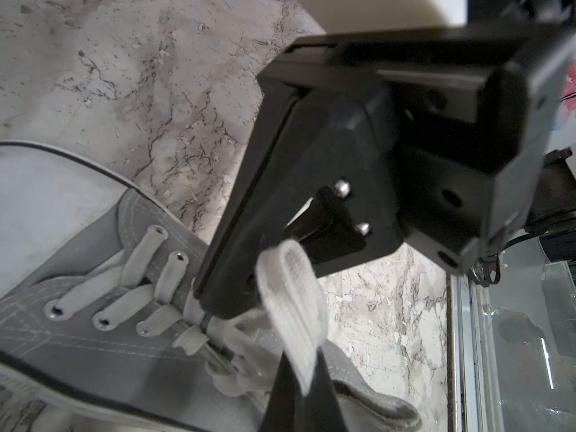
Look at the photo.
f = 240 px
If you measured straight from the point at 193,332 to the point at 572,200 with a ruler, what would you get? 0.421 metres
So how far away from us is the point at 193,332 in this picture? 0.109 metres
is the camera less than 0.05 metres away from the point at 24,362 No
does the camera sit more than 0.033 metres from the point at 268,409 Yes
Tell me: the point at 216,43 or the point at 215,258, which is nearer the camera? The point at 215,258
Is it the case that the point at 572,200 lies farther from the camera than the point at 570,312? No
Please give distance of the point at 268,409 from the point at 216,43. 0.291 metres
